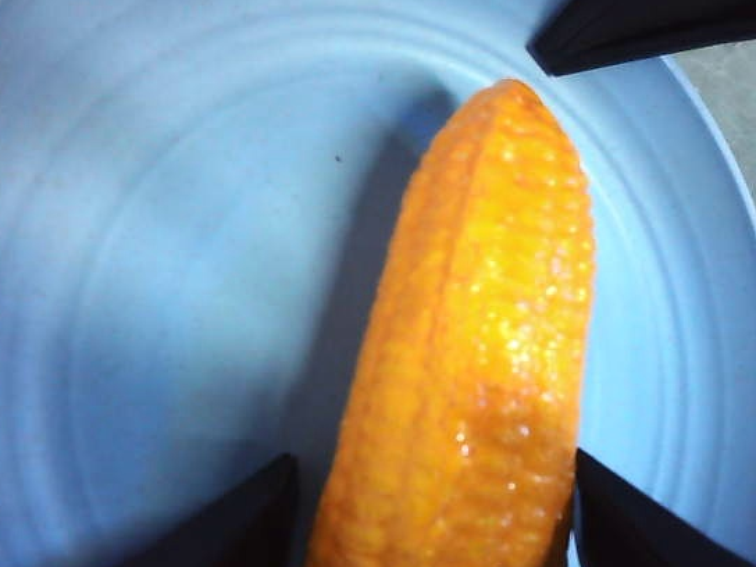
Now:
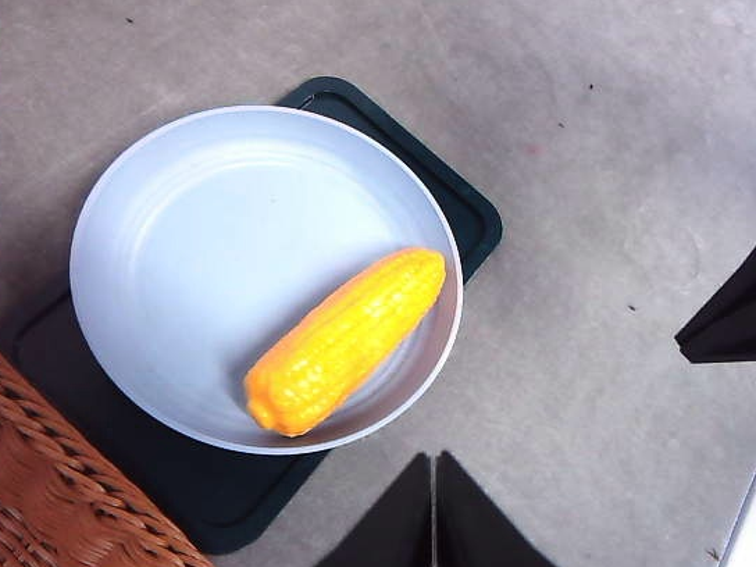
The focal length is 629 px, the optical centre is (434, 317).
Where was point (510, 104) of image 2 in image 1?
out of view
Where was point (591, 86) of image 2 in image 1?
out of view
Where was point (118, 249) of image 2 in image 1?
out of view
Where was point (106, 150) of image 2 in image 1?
out of view
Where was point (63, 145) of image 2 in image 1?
out of view
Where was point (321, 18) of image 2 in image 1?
out of view
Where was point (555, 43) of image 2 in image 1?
out of view
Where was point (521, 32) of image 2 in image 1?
out of view
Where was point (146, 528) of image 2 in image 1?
out of view
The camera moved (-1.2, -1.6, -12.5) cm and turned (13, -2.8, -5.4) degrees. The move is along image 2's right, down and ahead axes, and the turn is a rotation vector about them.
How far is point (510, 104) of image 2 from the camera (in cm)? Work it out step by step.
Match in image 1: out of view, so can't triangulate
Estimated depth ≈ 47.5 cm
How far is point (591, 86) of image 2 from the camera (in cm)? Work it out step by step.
Match in image 1: out of view, so can't triangulate
Estimated depth ≈ 51.0 cm
